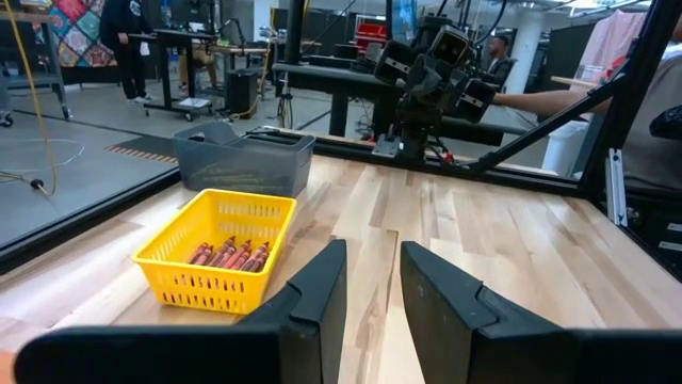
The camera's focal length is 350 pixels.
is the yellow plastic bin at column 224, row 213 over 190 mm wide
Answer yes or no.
No.
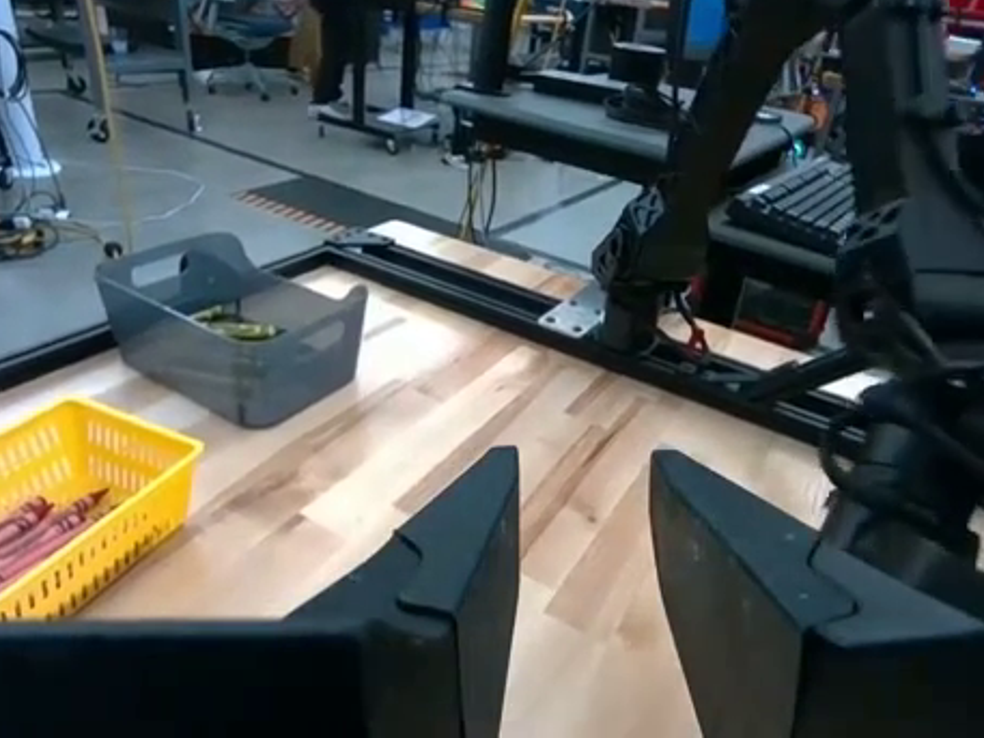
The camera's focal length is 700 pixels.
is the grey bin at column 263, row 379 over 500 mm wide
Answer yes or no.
No.
